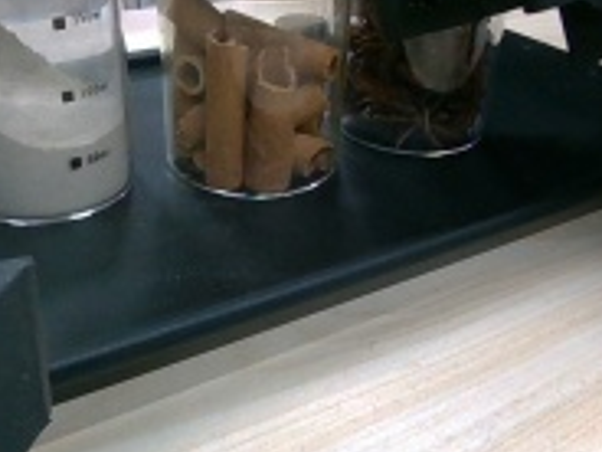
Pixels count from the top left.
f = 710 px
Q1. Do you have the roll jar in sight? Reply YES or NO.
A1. YES

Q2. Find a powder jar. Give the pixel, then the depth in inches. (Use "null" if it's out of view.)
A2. (17, 50), 8.4 in

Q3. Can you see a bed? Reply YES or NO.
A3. NO

